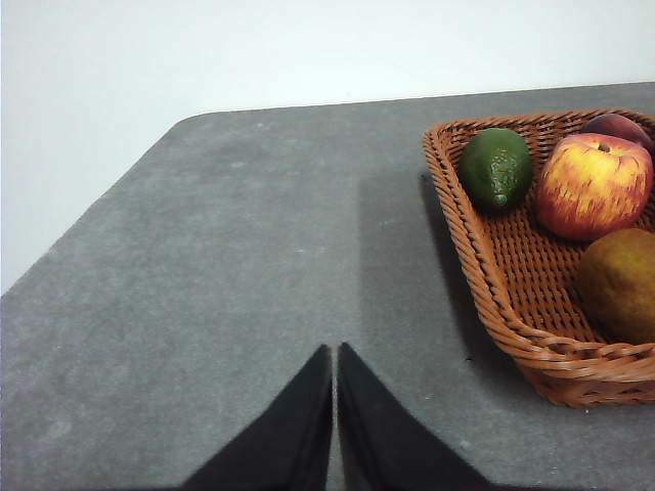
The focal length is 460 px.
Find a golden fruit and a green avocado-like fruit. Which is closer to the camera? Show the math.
Golden fruit: at (621, 284), depth ≈ 24.2 cm
Green avocado-like fruit: at (494, 168), depth ≈ 34.8 cm
Depths: 24.2 < 34.8
Answer: golden fruit
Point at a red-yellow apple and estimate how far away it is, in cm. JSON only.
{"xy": [595, 184], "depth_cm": 29.5}
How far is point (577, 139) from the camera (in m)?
0.317
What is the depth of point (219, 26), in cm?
65.6
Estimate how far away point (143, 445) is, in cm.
23.7
